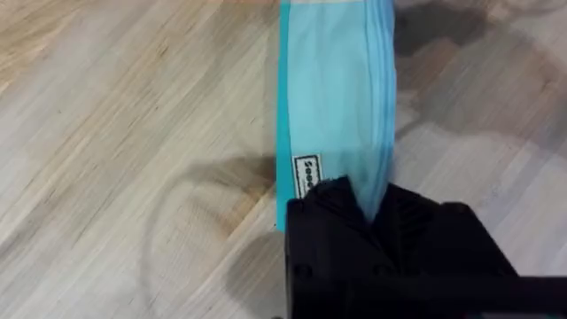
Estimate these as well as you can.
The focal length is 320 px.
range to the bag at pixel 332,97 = 7.6 in
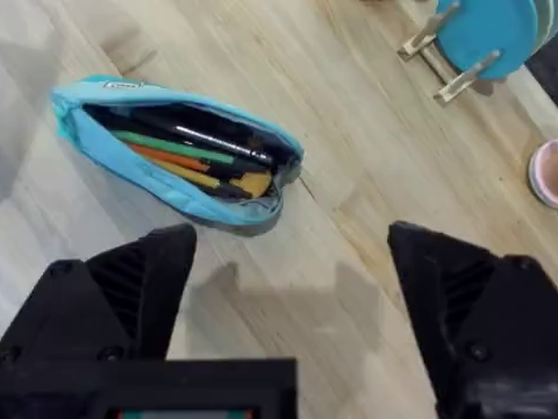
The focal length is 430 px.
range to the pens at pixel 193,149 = 16.1 in
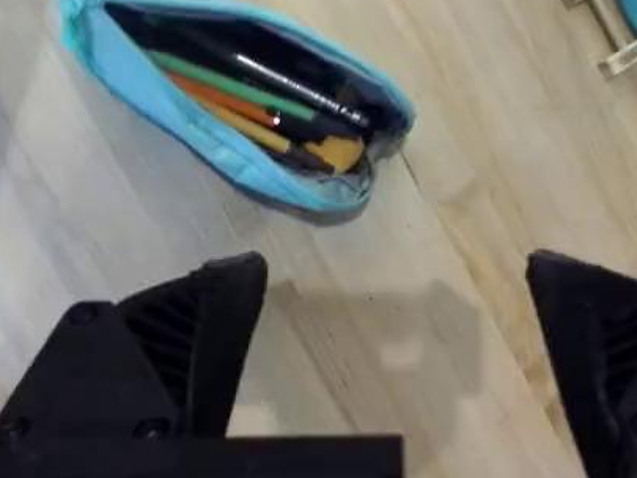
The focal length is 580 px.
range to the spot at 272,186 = 14.0 in
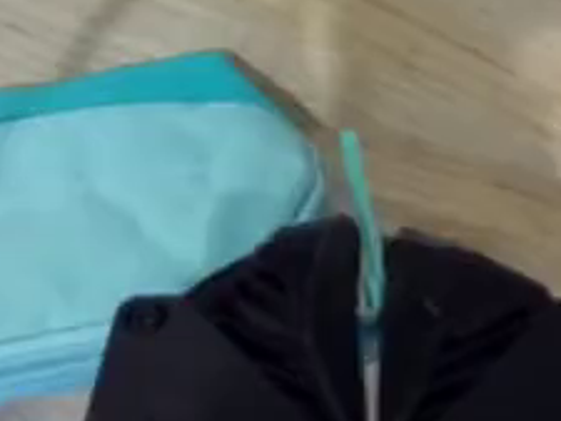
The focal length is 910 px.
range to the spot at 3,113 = 11.0 in
